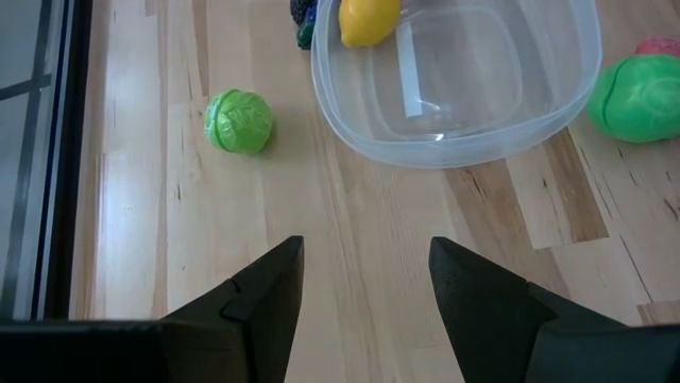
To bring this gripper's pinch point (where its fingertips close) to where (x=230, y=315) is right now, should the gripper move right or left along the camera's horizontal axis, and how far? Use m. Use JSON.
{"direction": "left", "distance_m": 0.030}

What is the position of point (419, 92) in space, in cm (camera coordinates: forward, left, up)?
(25.8, -5.7, 7.7)

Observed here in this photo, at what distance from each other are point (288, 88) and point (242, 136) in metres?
0.064

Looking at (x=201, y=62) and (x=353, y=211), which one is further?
(x=201, y=62)

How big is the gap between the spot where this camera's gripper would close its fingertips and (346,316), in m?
0.130

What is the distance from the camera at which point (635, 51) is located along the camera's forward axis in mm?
211

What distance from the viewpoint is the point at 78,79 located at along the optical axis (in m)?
0.351

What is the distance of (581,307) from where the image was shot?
0.065 meters

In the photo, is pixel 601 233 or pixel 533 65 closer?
pixel 601 233

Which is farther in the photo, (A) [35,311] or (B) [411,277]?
(A) [35,311]

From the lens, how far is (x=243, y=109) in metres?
0.252

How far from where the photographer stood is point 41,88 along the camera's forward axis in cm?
35.2

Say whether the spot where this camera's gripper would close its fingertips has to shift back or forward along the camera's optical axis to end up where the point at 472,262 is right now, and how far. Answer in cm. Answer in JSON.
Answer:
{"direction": "back", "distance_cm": 2.3}

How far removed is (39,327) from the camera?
35 mm

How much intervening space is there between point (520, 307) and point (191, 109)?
1.024 feet

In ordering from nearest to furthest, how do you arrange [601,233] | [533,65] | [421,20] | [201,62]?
1. [601,233]
2. [533,65]
3. [421,20]
4. [201,62]

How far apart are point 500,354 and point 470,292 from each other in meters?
0.015

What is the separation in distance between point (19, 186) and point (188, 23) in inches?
8.76

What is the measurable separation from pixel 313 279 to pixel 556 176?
172mm

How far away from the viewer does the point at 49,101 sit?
1.127ft

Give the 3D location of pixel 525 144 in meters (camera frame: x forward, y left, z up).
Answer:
(0.229, -0.122, 0.034)

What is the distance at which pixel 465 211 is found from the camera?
8.88 inches

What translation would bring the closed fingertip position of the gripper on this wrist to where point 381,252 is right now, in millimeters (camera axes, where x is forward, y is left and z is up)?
(121, -16, -19)

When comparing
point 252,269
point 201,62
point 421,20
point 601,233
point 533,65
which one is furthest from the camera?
point 201,62

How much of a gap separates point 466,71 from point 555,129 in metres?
0.074

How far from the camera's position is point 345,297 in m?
0.228

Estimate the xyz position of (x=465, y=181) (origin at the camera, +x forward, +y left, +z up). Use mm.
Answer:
(231, -83, 9)
